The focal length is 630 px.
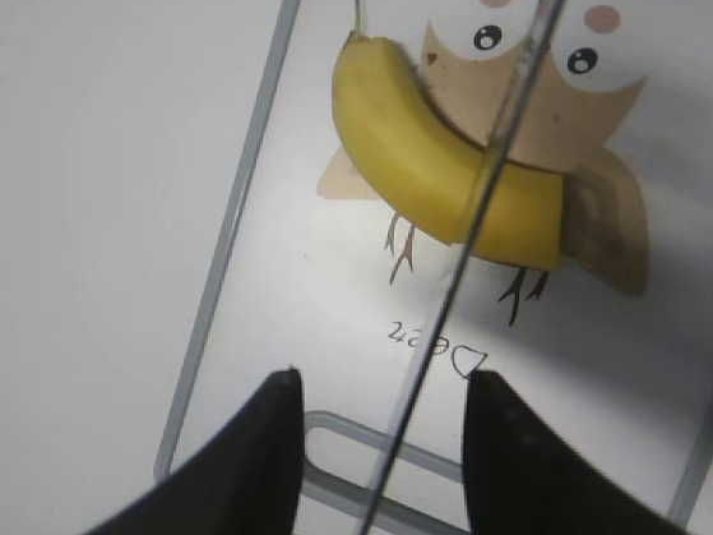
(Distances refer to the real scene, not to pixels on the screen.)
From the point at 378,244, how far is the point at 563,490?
0.189 m

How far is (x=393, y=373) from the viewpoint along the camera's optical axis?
26.6 centimetres

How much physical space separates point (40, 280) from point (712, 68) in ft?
1.004

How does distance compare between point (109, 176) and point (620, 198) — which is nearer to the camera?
point (620, 198)

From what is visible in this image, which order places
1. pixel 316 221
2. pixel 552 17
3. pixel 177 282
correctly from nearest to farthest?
pixel 552 17 → pixel 316 221 → pixel 177 282

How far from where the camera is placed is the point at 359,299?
0.878ft

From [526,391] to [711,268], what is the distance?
83 millimetres

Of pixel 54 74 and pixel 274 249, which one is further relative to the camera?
pixel 54 74

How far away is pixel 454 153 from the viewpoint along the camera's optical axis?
0.227m

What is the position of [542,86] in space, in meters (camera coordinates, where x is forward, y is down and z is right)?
(0.243, -0.071, 0.073)

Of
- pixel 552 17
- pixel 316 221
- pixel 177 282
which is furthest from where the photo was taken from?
pixel 177 282

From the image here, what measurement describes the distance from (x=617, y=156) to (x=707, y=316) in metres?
0.069

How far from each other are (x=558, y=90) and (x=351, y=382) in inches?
5.75

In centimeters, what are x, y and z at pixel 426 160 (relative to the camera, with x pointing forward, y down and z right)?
(22.7, -3.9, 2.6)

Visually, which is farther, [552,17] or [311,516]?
[311,516]

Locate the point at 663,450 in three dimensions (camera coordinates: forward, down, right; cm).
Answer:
(24.4, 7.0, 11.8)

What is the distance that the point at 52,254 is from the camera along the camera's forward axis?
0.307 meters

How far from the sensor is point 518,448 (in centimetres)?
8.9

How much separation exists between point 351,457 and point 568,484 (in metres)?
0.207

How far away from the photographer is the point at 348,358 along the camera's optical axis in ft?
0.888

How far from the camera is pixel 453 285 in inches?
10.09

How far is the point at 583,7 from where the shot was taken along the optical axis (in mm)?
237

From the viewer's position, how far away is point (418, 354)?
263mm
